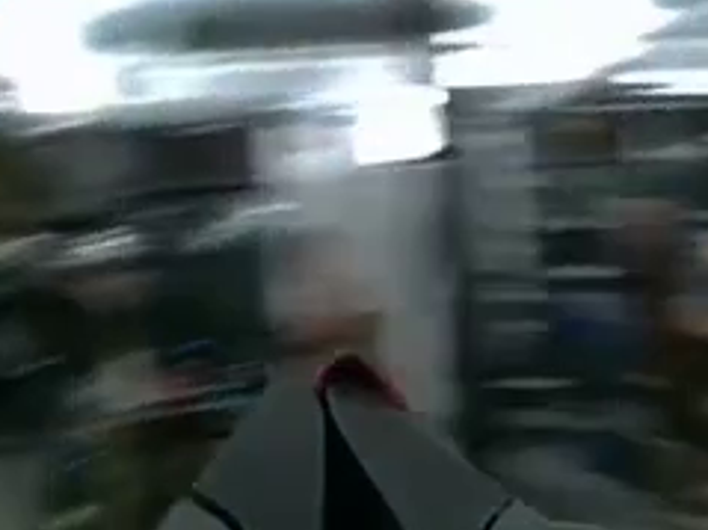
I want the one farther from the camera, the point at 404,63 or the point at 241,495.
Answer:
point at 404,63
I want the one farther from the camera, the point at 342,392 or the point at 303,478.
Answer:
point at 342,392
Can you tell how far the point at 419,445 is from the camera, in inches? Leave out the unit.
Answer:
3.5
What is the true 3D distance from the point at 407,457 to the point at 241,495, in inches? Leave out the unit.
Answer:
0.7
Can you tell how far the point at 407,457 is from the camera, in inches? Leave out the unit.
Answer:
3.4
